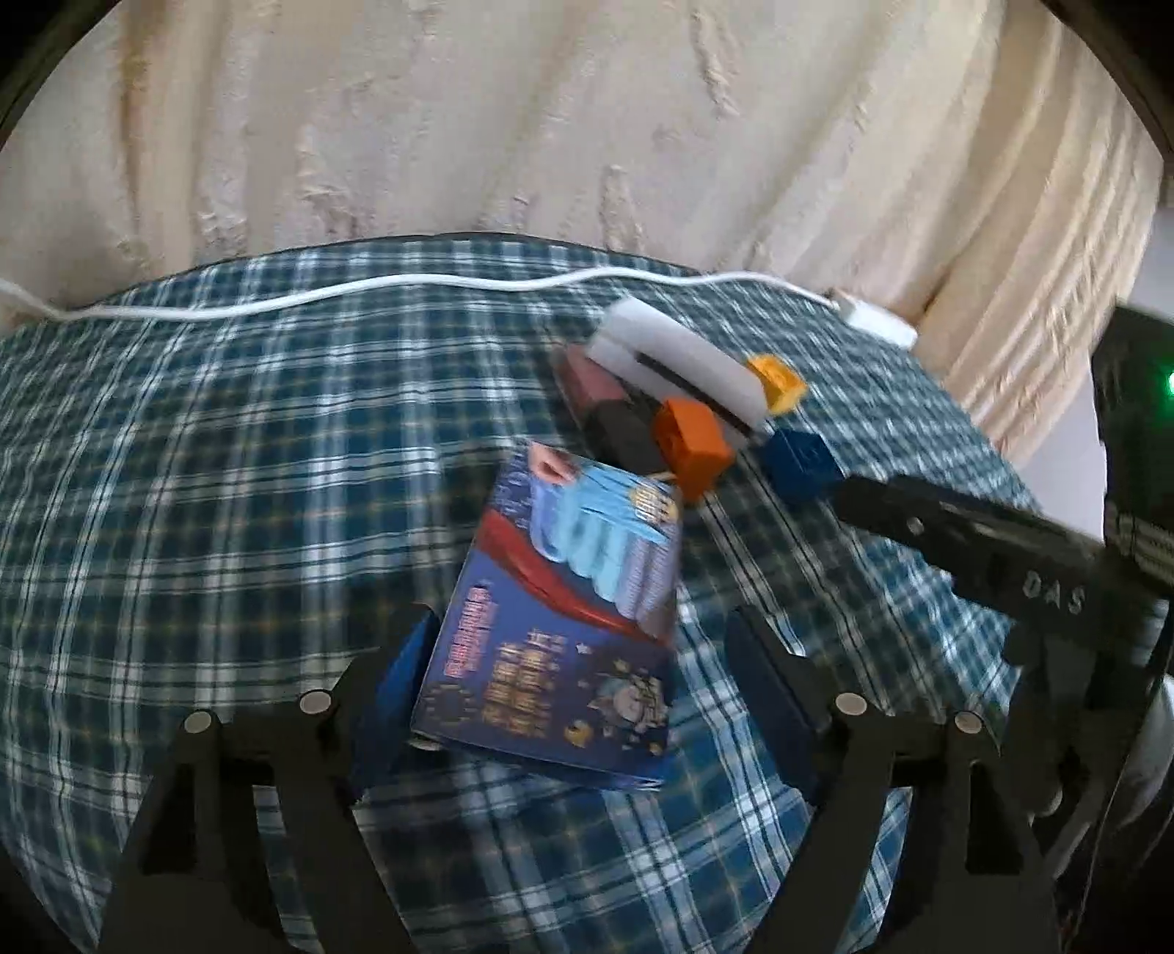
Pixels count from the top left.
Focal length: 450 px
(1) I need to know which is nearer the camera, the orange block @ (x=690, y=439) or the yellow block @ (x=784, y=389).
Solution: The orange block
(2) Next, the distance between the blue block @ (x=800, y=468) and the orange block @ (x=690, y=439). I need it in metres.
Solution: 0.064m
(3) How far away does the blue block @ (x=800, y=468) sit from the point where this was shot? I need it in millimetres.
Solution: 187mm
